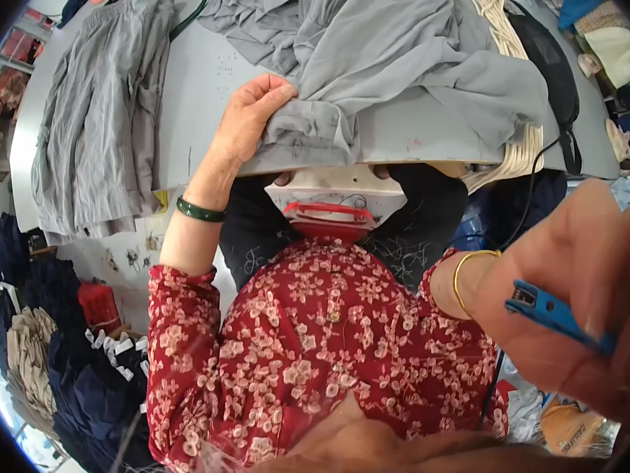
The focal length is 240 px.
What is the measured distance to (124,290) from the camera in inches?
46.53

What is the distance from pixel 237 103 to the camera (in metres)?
0.22

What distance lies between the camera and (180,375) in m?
0.18

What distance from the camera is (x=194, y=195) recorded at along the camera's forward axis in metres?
0.26

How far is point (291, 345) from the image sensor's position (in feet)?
0.74

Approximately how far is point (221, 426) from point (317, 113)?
0.32 m

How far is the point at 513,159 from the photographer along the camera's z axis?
27.2 cm

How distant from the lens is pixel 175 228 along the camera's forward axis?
0.854 feet

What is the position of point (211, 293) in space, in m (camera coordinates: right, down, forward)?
(-0.144, 0.079, 0.307)

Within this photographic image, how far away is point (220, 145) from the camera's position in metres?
0.24

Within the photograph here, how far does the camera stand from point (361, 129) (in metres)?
0.29

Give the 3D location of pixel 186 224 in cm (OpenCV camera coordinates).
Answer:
(-15.1, -1.3, 25.7)

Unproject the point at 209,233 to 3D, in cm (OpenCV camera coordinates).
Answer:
(-13.2, -0.4, 28.4)

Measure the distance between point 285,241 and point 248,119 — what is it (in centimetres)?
28.5
